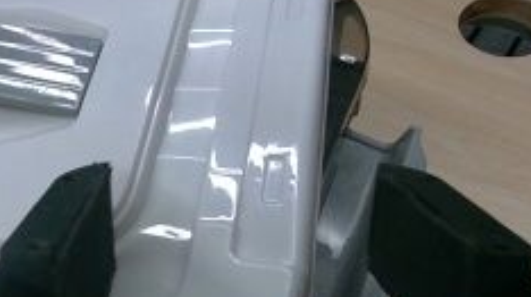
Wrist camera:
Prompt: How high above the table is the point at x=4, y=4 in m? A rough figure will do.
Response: 0.13 metres

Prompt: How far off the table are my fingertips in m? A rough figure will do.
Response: 0.13 metres

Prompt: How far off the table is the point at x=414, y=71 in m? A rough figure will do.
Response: 0.00 metres

